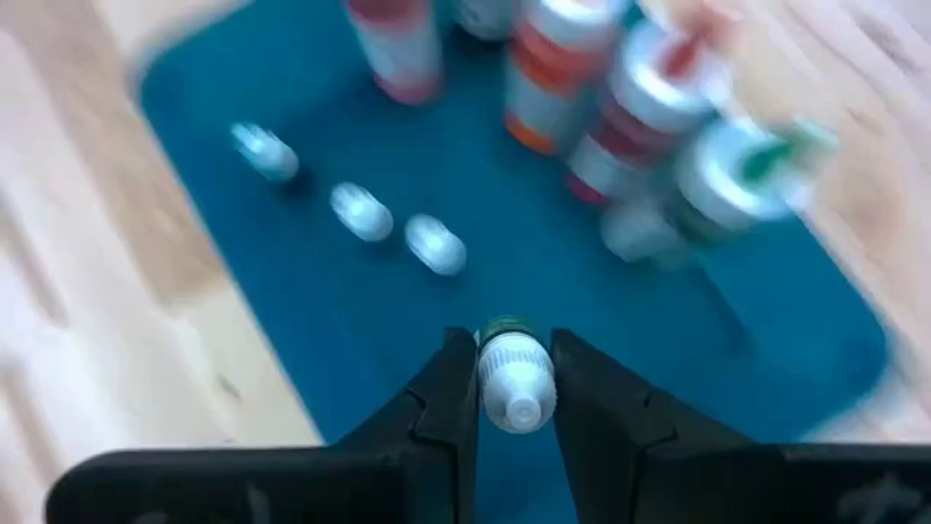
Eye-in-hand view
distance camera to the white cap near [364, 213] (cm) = 20.1
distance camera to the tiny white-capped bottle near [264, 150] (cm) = 20.5
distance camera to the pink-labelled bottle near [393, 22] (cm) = 19.4
